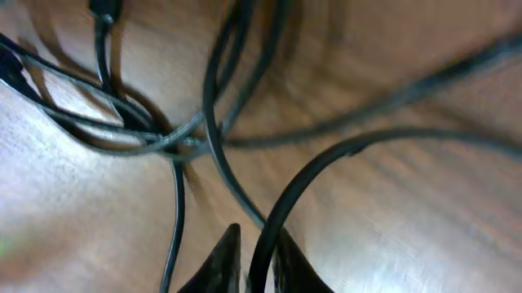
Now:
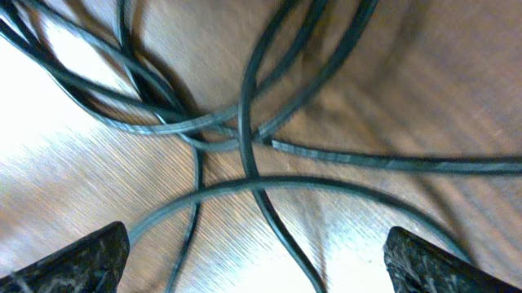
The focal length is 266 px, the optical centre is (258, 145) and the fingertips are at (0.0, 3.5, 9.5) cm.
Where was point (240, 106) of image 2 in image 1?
[203, 109]
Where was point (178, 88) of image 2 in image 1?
[155, 114]
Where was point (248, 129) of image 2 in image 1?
[213, 126]
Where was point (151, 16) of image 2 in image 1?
[124, 58]
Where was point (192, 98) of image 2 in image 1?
[166, 121]
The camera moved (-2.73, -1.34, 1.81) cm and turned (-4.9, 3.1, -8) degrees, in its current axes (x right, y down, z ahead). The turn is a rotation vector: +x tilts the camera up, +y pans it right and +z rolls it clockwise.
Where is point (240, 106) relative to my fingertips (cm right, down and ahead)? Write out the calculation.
Same point in image 1: (203, 109)
Lens distortion: small
Corrected for the turn = (203, 109) rotated by (4.9, -3.1, 8) degrees = (194, 76)
Parallax in x = 194 - 240 = -46 px
Pixels from centre = 194 - 258 = -64 px
Depth = (focal length * move right - pixels from centre * move ahead) / parallax = (266 * (-2.73) - (-64) * 1.81) / (-46) = (-726.18 - (-115.84)) / (-46) = -610.34 / (-46) = 13.3 cm
Right of the camera = (x - centre x) * depth / focal length = (240 - 258) * 13.3 / 266 = -0.9 cm
Down from the camera = (y - centre y) * depth / focal length = (106 - 145) * 13.3 / 266 = -2.0 cm
Offset = (right, down, depth) - fingertips = (-0.9, -2.0, 13.3) - (0.0, 3.5, 9.5) = (-0.9, -5.5, 3.8) cm
Between the fingers? no
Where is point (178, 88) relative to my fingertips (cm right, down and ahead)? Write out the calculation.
Same point in image 1: (155, 114)
Lens distortion: small
Corrected for the turn = (155, 114) rotated by (4.9, -3.1, 8) degrees = (143, 74)
Parallax in x = 143 - 178 = -35 px
Pixels from centre = 143 - 258 = -115 px
Depth = (focal length * move right - pixels from centre * move ahead) / parallax = (266 * (-2.73) - (-115) * 1.81) / (-35) = (-726.18 - (-208.15)) / (-35) = -518.03 / (-35) = 14.8 cm
Right of the camera = (x - centre x) * depth / focal length = (178 - 258) * 14.8 / 266 = -4.5 cm
Down from the camera = (y - centre y) * depth / focal length = (88 - 145) * 14.8 / 266 = -3.2 cm
Offset = (right, down, depth) - fingertips = (-4.5, -3.2, 14.8) - (0.0, 3.5, 9.5) = (-4.5, -6.7, 5.3) cm
Between the fingers? no
